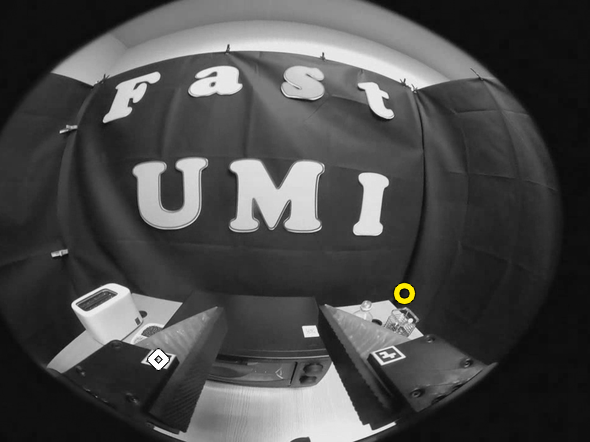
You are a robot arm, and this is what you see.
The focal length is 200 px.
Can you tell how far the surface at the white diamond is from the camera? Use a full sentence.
Relative to the camera, the surface at the white diamond sits at a depth of 2.0in.
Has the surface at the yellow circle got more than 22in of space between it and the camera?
yes
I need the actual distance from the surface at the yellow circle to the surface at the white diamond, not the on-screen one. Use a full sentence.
The real-world distance between the surface at the yellow circle and the surface at the white diamond is approximately 47.8in.
